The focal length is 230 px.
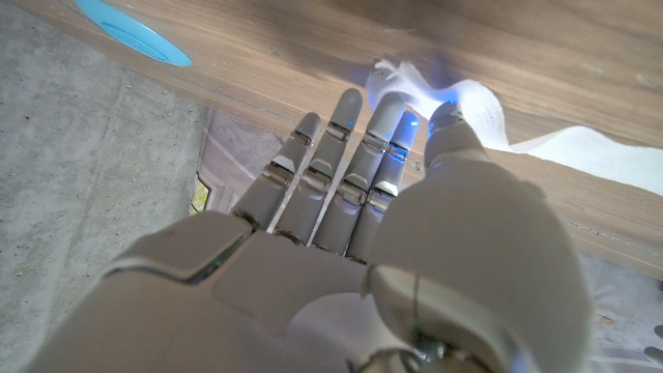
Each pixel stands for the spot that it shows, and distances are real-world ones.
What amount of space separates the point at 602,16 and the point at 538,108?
54mm

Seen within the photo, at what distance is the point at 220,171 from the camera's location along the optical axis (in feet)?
2.19

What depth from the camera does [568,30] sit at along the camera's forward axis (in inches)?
2.80

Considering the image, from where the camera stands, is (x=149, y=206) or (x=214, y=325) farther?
(x=149, y=206)

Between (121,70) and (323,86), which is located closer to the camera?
(323,86)

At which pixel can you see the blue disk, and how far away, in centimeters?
(132,30), 21.7 centimeters

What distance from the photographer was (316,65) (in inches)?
6.21

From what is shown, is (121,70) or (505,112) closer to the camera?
(505,112)

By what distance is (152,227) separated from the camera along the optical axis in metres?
0.74

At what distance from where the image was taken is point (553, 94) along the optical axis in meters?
0.10

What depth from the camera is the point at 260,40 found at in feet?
0.51

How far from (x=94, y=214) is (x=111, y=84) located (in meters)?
0.29

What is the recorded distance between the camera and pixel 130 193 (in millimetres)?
628

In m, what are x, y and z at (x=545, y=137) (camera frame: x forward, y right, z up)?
(0.132, 0.120, 0.030)

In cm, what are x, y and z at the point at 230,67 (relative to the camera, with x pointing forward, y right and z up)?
(23.5, -10.7, 11.9)

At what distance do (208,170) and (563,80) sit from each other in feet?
2.45

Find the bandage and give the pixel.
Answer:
(471,104)

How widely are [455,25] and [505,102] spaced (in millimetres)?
54

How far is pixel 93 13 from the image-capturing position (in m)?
0.21
